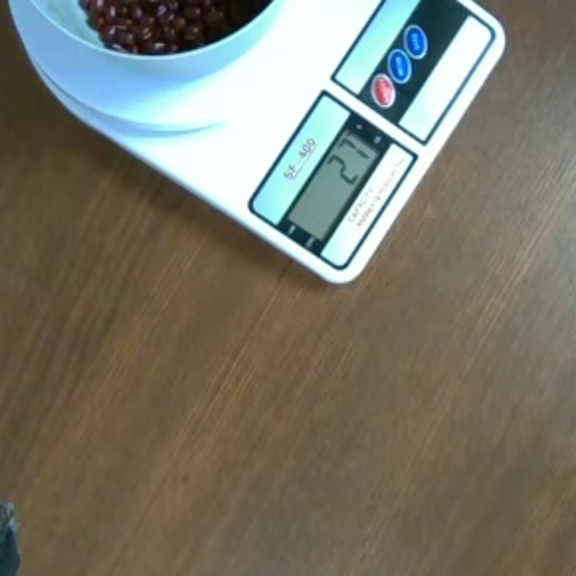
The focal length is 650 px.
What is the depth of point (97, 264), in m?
0.321
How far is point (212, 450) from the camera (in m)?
0.319
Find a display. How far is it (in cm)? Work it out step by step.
Position in the image: (349, 163)
Edge pixels: (304, 228), (362, 141)
Span in pixels = √((362 − 304)² + (228 − 141)²) = 105 px
True span ≈ 5.1 cm
Distance = focal length × true span ÷ span in pixels = 650 × 5.1 ÷ 105 = 31.6 cm
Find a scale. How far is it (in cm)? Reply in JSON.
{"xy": [299, 135], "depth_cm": 30.4}
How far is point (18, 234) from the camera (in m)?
0.321
